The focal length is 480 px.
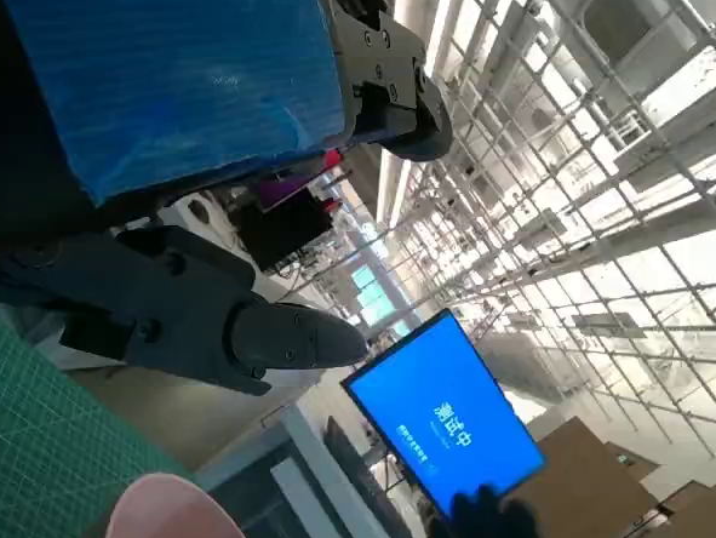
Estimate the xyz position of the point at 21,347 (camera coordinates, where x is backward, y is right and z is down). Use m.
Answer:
(-0.425, -0.306, 0.071)

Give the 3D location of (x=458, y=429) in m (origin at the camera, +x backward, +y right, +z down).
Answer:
(-1.127, 0.239, 0.382)

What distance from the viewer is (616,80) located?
2938 mm

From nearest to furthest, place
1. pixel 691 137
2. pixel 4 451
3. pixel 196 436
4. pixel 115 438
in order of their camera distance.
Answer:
pixel 4 451 < pixel 115 438 < pixel 196 436 < pixel 691 137

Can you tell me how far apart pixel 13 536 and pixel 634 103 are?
3.446 m

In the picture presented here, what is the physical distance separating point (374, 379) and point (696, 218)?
277.3cm

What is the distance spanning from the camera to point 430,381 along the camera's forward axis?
1.114 metres

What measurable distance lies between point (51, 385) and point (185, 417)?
1.307 meters

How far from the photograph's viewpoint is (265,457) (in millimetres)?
1018

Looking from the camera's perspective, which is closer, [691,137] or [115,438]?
[115,438]

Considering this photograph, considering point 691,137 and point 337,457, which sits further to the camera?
point 691,137

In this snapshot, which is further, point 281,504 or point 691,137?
point 691,137

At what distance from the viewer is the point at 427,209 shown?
6025 millimetres

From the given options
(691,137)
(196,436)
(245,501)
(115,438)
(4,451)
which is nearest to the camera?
(4,451)

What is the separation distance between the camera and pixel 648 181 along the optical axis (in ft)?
10.542

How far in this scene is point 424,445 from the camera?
1114 mm

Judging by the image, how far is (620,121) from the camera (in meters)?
3.165

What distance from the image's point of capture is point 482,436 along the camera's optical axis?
1.137m

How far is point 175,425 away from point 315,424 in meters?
0.722

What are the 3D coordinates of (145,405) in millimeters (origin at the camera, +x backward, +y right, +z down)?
(-1510, -681, 438)

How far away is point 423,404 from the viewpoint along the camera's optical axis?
1112 millimetres

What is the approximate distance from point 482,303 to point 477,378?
198.68 inches

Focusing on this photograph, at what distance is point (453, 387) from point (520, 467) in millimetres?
269
